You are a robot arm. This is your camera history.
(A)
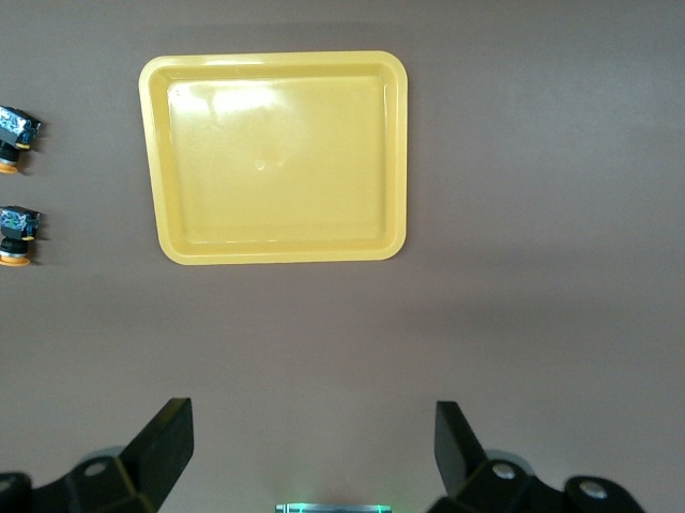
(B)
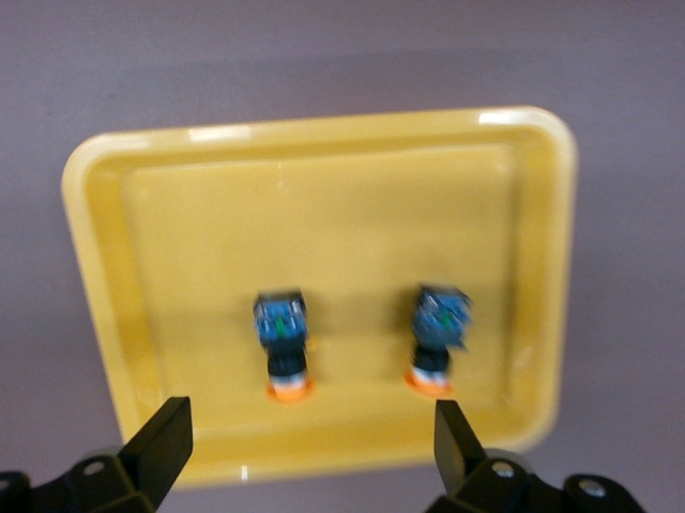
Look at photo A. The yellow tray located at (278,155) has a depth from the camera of 55.9 cm.
